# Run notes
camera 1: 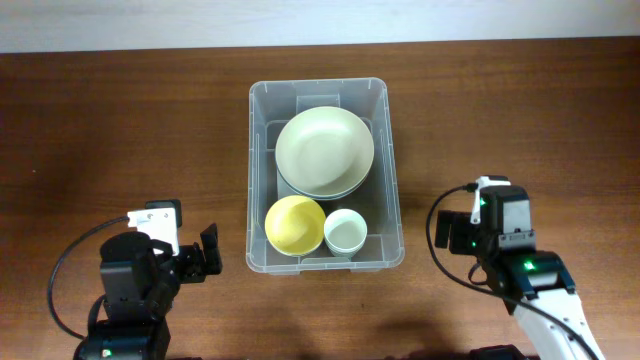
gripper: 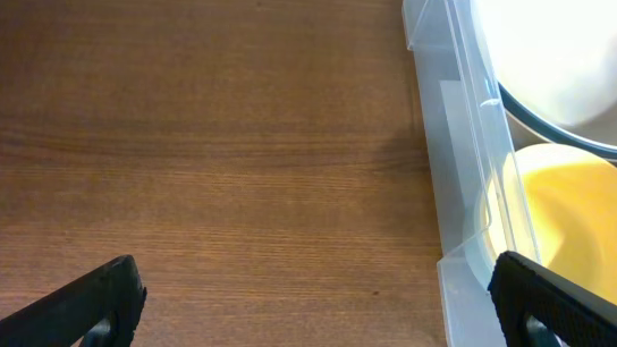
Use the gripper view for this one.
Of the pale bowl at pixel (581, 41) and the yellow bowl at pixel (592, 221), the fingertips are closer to the yellow bowl.
